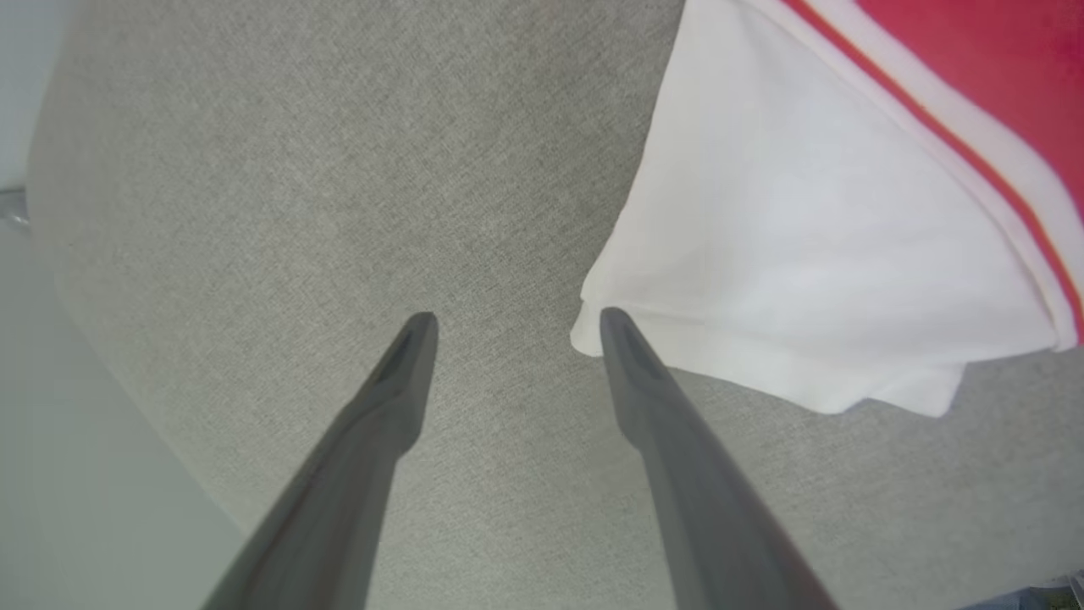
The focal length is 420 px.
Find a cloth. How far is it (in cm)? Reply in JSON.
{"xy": [822, 265], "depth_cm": 13.4}
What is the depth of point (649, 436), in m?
0.08
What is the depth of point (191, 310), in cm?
21.3
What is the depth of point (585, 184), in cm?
14.5
